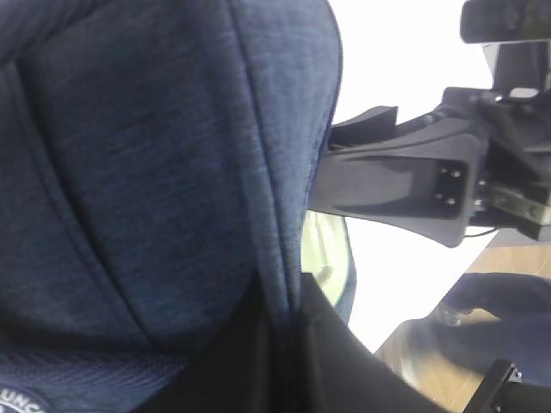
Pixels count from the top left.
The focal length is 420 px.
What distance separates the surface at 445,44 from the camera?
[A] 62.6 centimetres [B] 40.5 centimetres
[A]
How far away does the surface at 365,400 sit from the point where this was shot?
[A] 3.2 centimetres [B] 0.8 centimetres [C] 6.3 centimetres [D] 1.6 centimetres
[C]
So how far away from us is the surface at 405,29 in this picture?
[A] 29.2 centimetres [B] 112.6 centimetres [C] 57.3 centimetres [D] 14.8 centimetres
[C]
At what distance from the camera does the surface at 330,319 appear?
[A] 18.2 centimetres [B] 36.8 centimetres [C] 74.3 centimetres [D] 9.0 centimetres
[D]
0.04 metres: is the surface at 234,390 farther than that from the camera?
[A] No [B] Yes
[B]
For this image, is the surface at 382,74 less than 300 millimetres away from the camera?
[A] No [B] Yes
[A]
